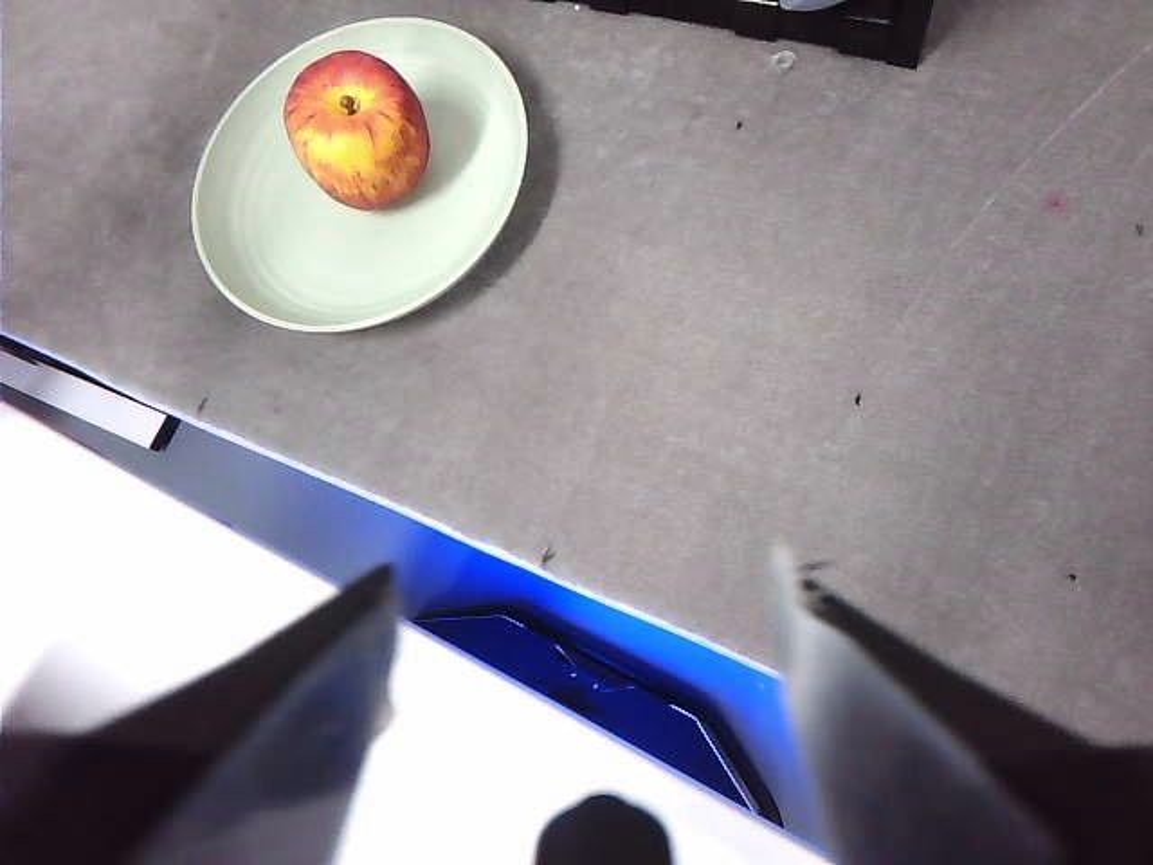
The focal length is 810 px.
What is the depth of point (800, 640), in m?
0.115
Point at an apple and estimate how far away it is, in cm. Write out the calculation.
Location: (354, 116)
Opposite edges: (311, 176), (405, 82)
Apparent size = sqrt((405 - 311)**2 + (176 - 82)**2) = 133 px
Actual size ~ 6.8 cm
Distance from the camera = focal length * actual size / apparent size = 810 * 6.8 / 133 = 41.4 cm
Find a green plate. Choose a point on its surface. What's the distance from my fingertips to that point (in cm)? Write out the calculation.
Where the fingertips would meet: pixel (590, 586), depth ~ 13.4 cm
Green plate: pixel (307, 262), depth ~ 45.9 cm
Ahead = object depth - fingertip depth = 45.9 - 13.4 = 32.5 cm
Right of the fingertips ~ -16.0 cm
Down from the fingertips ~ -12.0 cm
Distance = sqrt(ahead**2 + right**2 + down**2) = sqrt(32.5**2 + (-16.0)**2 + (-12.0)**2) = 38.2 cm
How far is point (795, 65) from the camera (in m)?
0.437
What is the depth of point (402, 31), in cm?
47.7
